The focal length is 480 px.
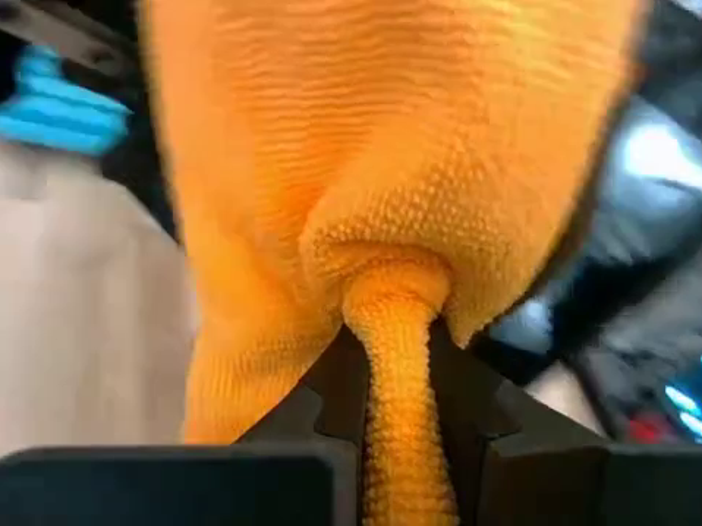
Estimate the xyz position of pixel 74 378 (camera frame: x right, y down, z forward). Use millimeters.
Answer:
(-137, 57, 232)

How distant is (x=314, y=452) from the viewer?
0.034m

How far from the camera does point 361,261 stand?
0.298 ft

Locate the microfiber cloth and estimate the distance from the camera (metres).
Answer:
(378, 189), 0.088 metres

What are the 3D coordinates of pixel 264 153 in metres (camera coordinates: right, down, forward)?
(-0.017, -0.022, 0.095)

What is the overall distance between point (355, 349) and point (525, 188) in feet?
0.143

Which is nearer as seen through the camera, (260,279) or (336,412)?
(336,412)

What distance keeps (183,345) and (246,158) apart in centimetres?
20.6

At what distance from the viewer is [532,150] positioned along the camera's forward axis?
8.7 cm

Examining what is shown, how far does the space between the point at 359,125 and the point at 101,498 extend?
75 millimetres

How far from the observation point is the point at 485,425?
6.2 cm

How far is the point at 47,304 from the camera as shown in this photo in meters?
0.245

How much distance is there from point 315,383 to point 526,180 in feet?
0.175

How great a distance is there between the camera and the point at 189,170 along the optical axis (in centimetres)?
9.9

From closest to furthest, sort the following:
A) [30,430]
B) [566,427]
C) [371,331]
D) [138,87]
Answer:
1. [566,427]
2. [371,331]
3. [138,87]
4. [30,430]

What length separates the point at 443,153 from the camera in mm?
86

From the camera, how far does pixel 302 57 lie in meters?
0.088

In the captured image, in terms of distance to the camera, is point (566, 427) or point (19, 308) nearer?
point (566, 427)
